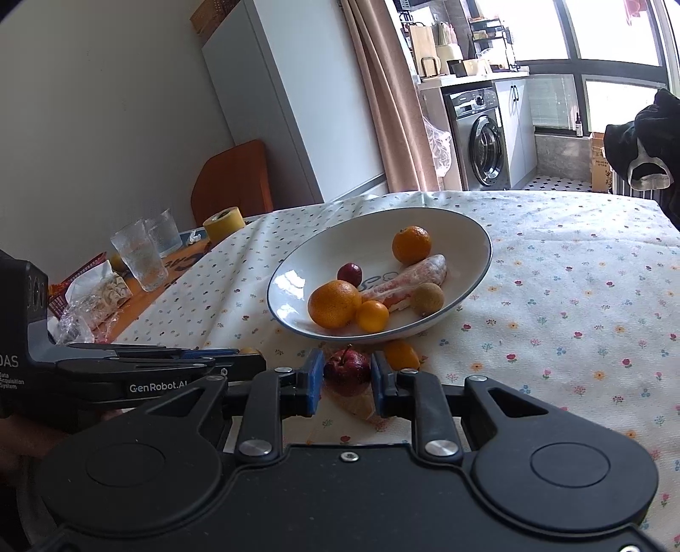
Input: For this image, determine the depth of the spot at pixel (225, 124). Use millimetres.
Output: 1258 mm.
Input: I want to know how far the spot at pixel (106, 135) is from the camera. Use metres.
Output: 0.92 m.
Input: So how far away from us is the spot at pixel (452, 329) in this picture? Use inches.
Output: 9 in.
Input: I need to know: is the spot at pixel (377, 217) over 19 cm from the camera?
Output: Yes.
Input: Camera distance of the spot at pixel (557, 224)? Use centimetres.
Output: 31 cm.
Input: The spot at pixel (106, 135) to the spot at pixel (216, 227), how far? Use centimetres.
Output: 98 cm.
